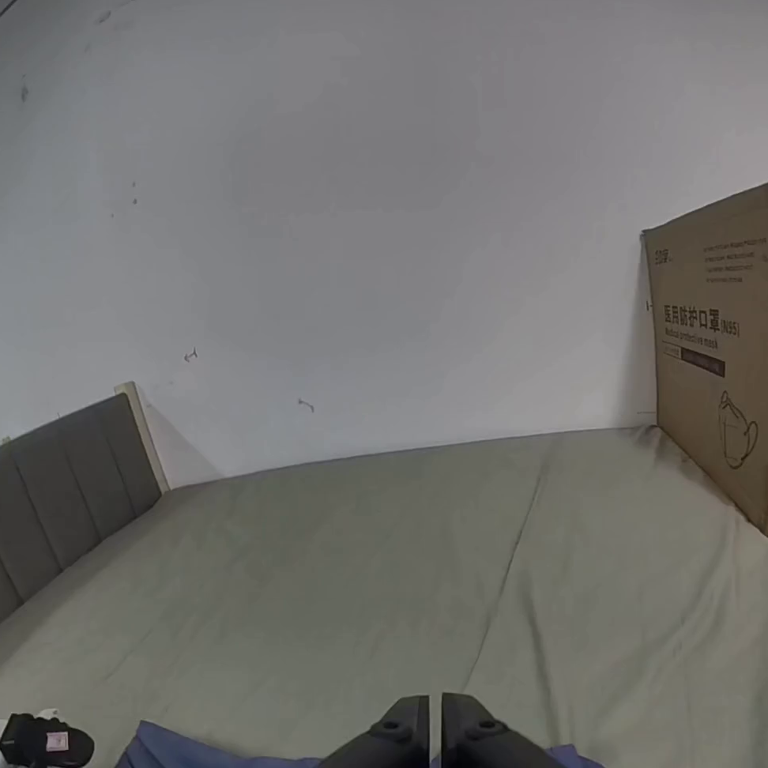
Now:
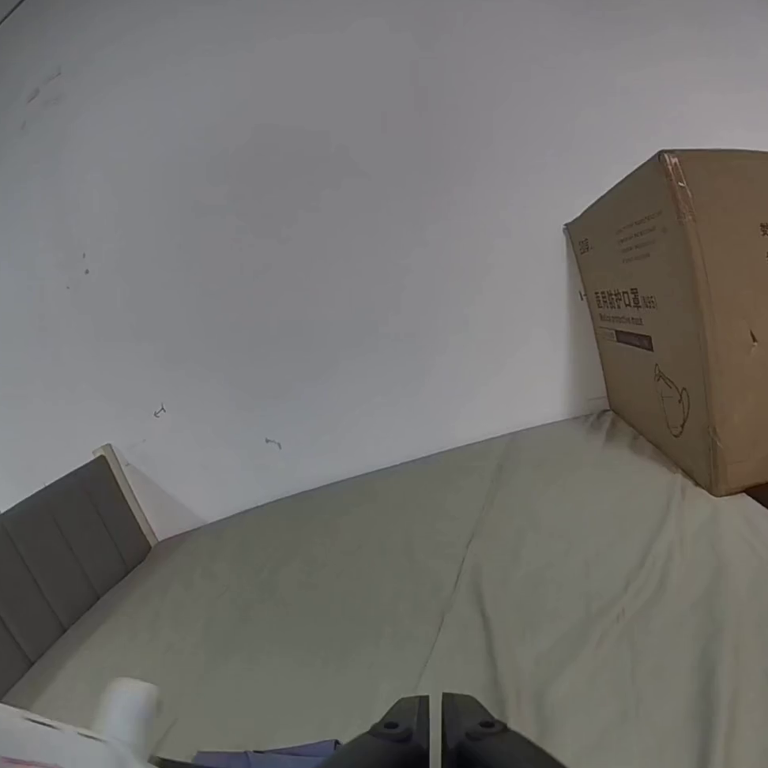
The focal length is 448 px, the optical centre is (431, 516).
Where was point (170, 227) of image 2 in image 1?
[231, 166]
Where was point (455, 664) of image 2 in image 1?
[503, 677]
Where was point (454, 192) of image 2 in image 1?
[536, 178]
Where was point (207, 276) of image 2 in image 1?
[263, 222]
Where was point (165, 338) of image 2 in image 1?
[208, 280]
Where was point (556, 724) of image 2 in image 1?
[611, 759]
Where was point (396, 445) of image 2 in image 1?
[434, 426]
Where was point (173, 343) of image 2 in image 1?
[216, 286]
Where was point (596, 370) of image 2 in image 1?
[650, 384]
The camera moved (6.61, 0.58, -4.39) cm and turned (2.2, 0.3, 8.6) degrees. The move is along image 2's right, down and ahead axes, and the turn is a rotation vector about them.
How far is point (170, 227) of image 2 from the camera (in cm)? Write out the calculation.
Match in image 1: (231, 166)
Lens distortion: too large to triangulate
Depth ≈ 96.1 cm
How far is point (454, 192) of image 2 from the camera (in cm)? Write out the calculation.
Match in image 1: (536, 178)
Lens distortion: too large to triangulate
Depth ≈ 91.9 cm
